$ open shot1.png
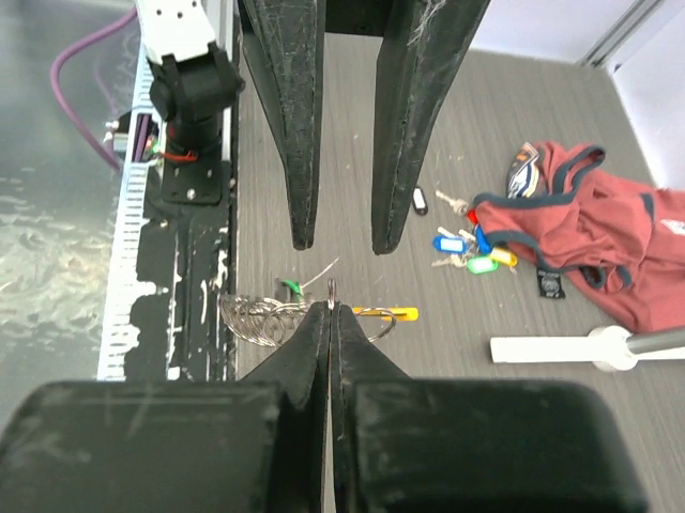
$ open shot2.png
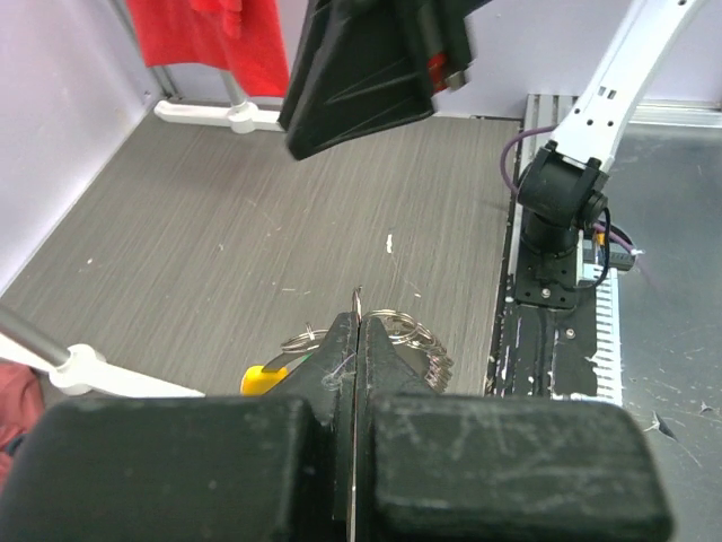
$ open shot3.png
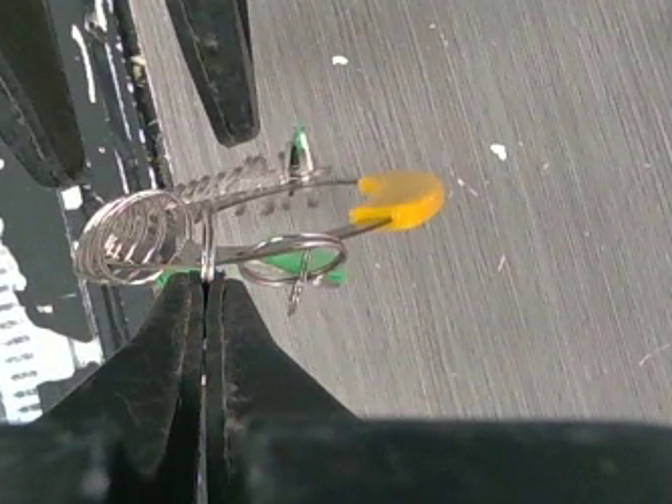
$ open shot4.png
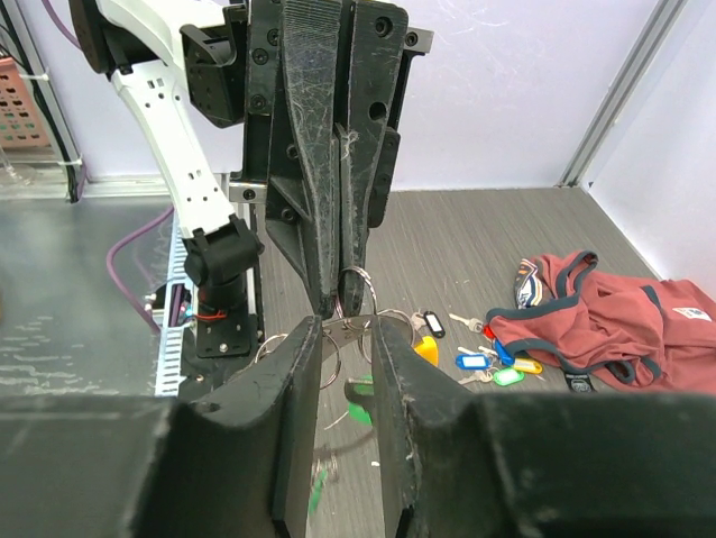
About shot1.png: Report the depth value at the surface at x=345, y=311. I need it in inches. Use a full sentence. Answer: The surface at x=345, y=311 is at a depth of 5.3 inches.
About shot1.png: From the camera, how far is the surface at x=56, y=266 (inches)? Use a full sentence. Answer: The camera's distance to the surface at x=56, y=266 comes out to 17.9 inches.
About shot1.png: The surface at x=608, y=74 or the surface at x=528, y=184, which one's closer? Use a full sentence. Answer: Measured from the camera, the closer of the surface at x=528, y=184 and the surface at x=608, y=74 is the surface at x=528, y=184.
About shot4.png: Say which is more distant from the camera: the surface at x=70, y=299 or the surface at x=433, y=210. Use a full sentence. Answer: Of the pair the surface at x=70, y=299 and the surface at x=433, y=210, the one farther out is the surface at x=433, y=210.
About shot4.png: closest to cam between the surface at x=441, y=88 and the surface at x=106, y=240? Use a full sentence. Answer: The nearer to the camera, of the surface at x=441, y=88 and the surface at x=106, y=240, is the surface at x=106, y=240.
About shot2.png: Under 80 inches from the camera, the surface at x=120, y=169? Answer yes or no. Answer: yes
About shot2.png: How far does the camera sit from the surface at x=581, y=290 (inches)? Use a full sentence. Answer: The camera sees the surface at x=581, y=290 at a depth of 20.8 inches.
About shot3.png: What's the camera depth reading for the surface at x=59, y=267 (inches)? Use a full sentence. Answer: The z-distance from the camera to the surface at x=59, y=267 is 18.6 inches.
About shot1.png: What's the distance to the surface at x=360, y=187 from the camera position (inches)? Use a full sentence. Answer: The surface at x=360, y=187 lies at roughly 22.9 inches from the camera.
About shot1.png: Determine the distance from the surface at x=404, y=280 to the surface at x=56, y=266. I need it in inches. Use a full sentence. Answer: Going straight from the surface at x=404, y=280 to the surface at x=56, y=266 covers 15.8 inches.
